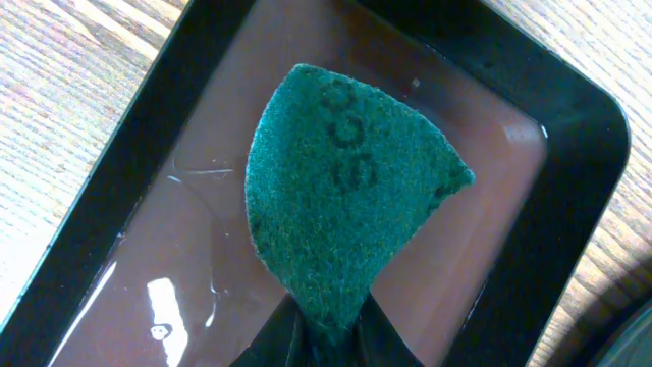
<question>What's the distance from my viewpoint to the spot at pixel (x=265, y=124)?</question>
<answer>About 0.083m</answer>
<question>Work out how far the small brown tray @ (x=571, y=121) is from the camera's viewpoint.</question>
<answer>About 0.164m</answer>
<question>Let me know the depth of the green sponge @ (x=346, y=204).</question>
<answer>About 0.075m</answer>
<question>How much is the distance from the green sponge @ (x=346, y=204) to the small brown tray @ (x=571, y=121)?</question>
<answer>About 0.152m</answer>
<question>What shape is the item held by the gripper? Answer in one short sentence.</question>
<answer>It is roughly fan-shaped, wide at one end and narrowing toward the gripper.</answer>
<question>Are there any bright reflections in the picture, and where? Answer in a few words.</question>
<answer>Yes, glare at the lower left</answer>
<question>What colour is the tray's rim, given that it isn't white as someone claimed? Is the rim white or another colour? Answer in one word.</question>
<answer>Black</answer>
